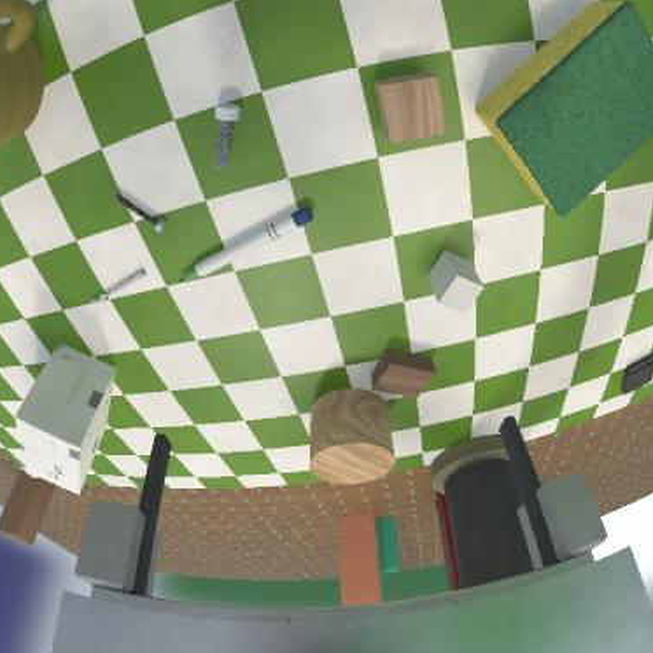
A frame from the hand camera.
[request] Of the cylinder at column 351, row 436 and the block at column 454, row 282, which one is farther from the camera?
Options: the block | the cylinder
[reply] the cylinder
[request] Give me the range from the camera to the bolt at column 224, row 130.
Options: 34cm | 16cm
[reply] 16cm
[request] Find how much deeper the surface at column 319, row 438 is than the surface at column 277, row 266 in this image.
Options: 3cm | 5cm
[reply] 5cm
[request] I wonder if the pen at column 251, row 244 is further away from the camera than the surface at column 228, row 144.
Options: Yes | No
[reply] Yes
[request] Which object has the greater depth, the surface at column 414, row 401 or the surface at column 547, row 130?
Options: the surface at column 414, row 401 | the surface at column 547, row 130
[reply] the surface at column 414, row 401
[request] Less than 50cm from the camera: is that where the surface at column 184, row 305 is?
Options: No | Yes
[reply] Yes
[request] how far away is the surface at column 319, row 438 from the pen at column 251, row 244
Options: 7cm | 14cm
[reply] 14cm
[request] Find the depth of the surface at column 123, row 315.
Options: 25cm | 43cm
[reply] 25cm
